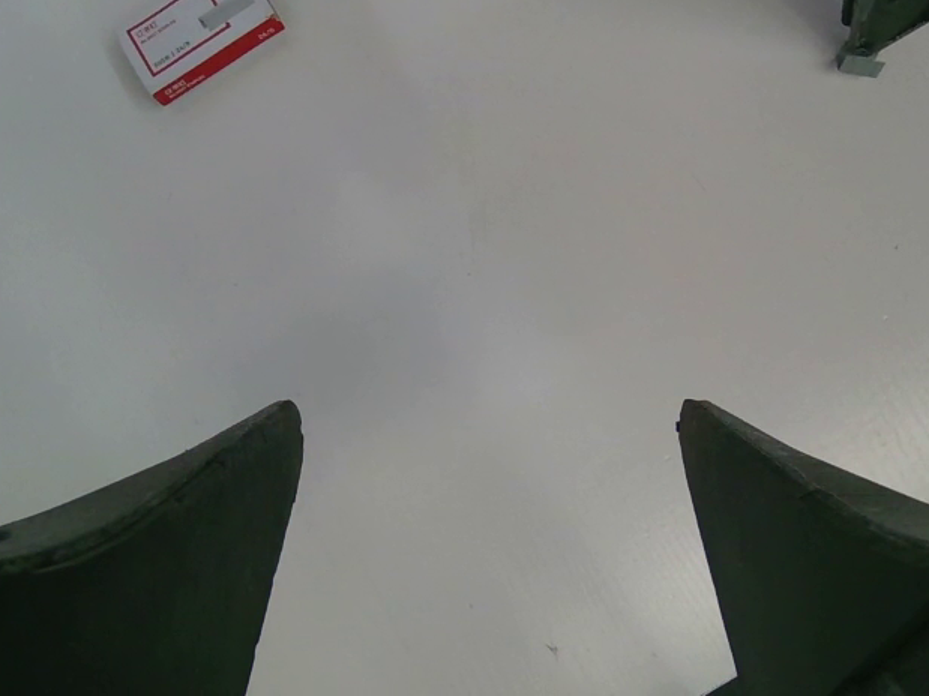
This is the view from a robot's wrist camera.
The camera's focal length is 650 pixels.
the red-and-white box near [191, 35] offset from gripper (L/R) = 14 cm to the left.
